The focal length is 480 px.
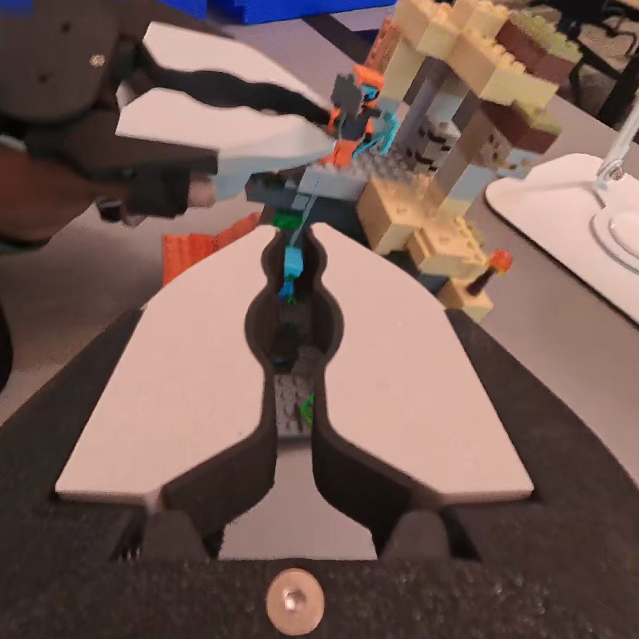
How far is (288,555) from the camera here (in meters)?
0.23

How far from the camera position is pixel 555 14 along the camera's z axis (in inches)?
115.40

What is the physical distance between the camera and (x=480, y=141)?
20.0 cm

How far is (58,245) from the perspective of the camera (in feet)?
1.02

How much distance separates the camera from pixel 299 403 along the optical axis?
0.27m

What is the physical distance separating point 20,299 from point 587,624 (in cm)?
31.0

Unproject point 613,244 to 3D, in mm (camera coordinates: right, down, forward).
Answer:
(225, -62, 382)

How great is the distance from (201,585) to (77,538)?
1.8cm

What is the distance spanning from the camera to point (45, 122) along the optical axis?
6.65 inches

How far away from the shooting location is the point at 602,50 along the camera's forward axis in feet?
8.58

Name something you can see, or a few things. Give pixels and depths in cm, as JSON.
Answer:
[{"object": "model", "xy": [467, 73], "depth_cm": 18.3}]

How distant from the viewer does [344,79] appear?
187 millimetres

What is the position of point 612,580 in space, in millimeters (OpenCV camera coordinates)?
(33, 29, 61)
